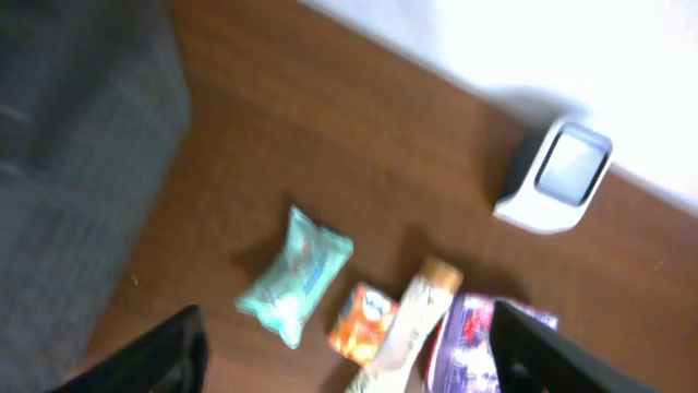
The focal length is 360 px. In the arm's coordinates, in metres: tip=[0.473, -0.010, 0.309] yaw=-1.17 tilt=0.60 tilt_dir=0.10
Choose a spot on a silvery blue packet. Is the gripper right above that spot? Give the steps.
Silvery blue packet: pixel (281, 298)
Going straight down, the gripper lands at: (295, 257)
Error right in the picture ≈ -0.013 m
Error up in the picture ≈ -0.040 m
Picture right, in the arm's axes = (cos(yaw), sin(yaw)) = (cos(-1.17), sin(-1.17)) = (0.390, -0.921)
Picture up, in the arm's axes = (-sin(yaw), cos(yaw)) = (0.921, 0.390)
Move = error right × picture right + error up × picture up = -0.013 × (0.390, -0.921) + (-0.040) × (0.921, 0.390) = (-0.042, -0.004) m
New position = tip + move = (0.473, -0.010) + (-0.042, -0.004) = (0.431, -0.014) m
Distance to move = √((-0.042)² + (-0.004)²) = 0.042 m
Lined up (within 0.02 m)? 0.042 ≥ 0.02, so no
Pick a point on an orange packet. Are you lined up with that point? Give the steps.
Orange packet: pixel (369, 310)
Going straight down, the gripper lands at: (295, 257)
Error right in the picture ≈ 0.083 m
Error up in the picture ≈ -0.059 m
Picture right, in the arm's axes = (cos(yaw), sin(yaw)) = (cos(-1.17), sin(-1.17)) = (0.390, -0.921)
Picture up, in the arm's axes = (-sin(yaw), cos(yaw)) = (0.921, 0.390)
Move = error right × picture right + error up × picture up = 0.083 × (0.390, -0.921) + (-0.059) × (0.921, 0.390) = (-0.022, -0.099) m
New position = tip + move = (0.473, -0.010) + (-0.022, -0.099) = (0.451, -0.109) m
Distance to move = √((-0.022)² + (-0.099)²) = 0.101 m
Lined up (within 0.02 m)? 0.101 ≥ 0.02, so no
